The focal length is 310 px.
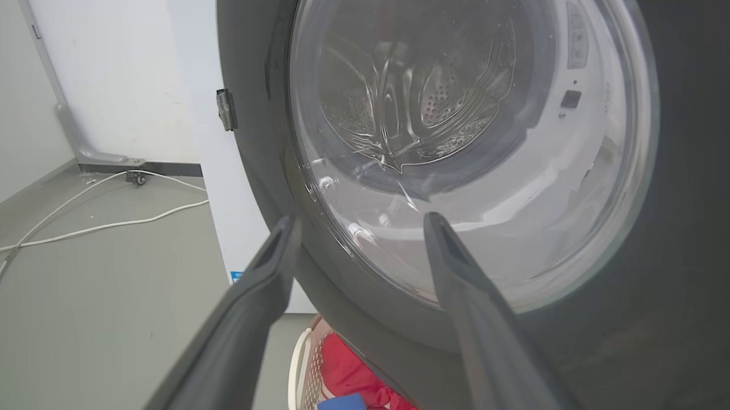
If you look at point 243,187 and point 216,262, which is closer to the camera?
point 243,187

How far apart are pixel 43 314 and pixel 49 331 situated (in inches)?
2.25

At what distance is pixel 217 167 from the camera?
44.0 cm

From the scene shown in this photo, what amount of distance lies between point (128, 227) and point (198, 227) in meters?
0.190

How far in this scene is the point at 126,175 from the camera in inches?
41.03

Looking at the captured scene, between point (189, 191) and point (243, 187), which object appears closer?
point (243, 187)

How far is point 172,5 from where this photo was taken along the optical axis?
0.330m

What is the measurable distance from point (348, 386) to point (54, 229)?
0.933 meters

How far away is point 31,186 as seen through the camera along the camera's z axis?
0.871 metres

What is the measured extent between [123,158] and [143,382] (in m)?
0.805

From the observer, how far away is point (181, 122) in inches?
38.91

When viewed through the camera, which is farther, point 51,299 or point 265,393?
point 51,299

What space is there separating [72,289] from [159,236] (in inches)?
8.33

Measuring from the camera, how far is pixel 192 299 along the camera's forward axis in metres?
0.680

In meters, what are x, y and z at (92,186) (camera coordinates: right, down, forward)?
(-0.896, -0.062, 1.021)

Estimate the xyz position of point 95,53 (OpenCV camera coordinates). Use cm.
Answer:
(-76.3, -43.1, 86.6)

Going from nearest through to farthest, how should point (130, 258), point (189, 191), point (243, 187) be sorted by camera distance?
point (243, 187) → point (130, 258) → point (189, 191)

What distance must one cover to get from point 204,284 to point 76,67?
770mm

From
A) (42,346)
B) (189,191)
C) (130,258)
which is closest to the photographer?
(42,346)

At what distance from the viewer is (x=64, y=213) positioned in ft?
2.940

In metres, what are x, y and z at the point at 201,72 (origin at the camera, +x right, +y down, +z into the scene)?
(-0.193, -0.157, 0.367)

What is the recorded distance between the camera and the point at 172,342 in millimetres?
596

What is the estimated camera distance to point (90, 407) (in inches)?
19.39
